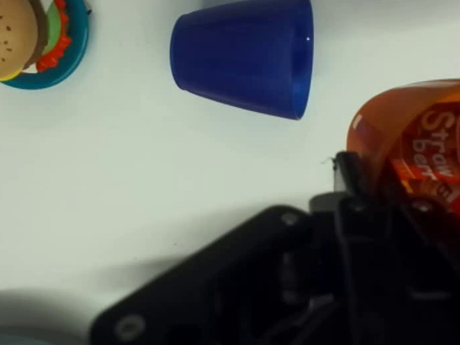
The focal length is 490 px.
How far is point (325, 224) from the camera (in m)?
0.13
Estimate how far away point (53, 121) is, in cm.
36.6
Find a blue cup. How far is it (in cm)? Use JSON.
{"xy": [242, 40], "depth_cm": 27.9}
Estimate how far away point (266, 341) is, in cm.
11.0
